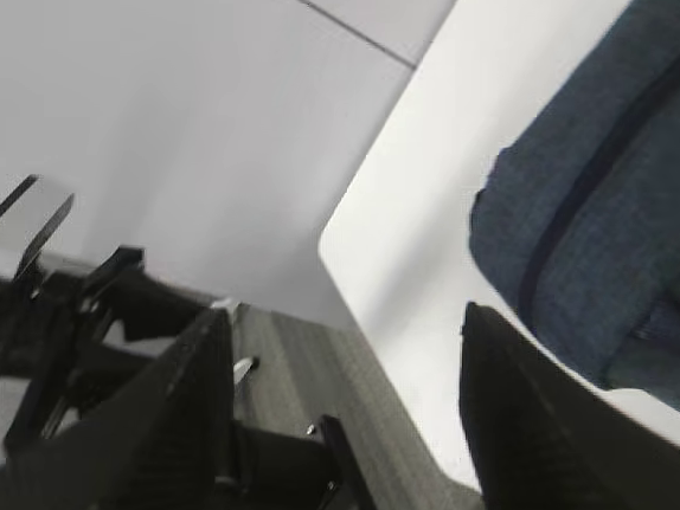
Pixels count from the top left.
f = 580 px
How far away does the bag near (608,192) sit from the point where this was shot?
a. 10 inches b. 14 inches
a
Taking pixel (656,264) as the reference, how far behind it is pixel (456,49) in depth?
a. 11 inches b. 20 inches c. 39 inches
b
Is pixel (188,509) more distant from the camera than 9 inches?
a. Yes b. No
b
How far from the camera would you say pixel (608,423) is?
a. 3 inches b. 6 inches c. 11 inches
a
